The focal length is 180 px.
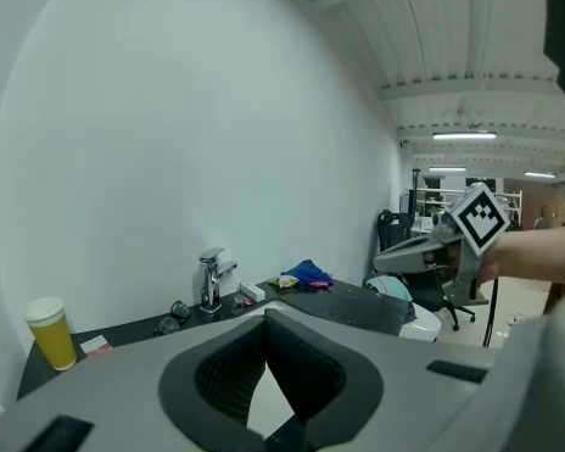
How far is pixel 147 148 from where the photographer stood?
36.3cm

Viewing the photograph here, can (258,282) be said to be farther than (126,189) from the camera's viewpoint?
Yes

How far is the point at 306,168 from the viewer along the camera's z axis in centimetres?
89.5

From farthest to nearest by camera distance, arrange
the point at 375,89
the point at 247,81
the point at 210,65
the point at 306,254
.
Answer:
the point at 375,89 > the point at 306,254 > the point at 247,81 > the point at 210,65

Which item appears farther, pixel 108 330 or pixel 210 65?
pixel 210 65

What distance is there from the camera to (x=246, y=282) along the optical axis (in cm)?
64.2

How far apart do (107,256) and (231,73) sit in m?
0.672

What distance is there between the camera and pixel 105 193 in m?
0.304

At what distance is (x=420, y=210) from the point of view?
10.888 feet

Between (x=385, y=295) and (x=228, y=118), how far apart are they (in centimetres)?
84.3

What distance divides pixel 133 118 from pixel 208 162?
0.238m

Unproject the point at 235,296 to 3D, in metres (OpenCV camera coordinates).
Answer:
(-0.152, 0.236, 0.577)

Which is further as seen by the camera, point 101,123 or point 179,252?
point 179,252

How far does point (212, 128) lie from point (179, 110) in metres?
0.112

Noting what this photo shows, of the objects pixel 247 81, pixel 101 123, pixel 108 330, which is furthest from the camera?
pixel 247 81

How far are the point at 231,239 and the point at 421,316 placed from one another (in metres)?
1.307

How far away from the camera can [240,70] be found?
0.528 metres

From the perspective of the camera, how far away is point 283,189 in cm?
77.6

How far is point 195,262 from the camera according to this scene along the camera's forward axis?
506 millimetres

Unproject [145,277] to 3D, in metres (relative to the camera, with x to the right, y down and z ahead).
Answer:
(-0.352, 0.137, 0.395)

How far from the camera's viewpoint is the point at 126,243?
13.88 inches

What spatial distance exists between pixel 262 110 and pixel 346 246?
3.752 ft

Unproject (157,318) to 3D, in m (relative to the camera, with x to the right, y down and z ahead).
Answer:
(-0.334, 0.257, 0.406)
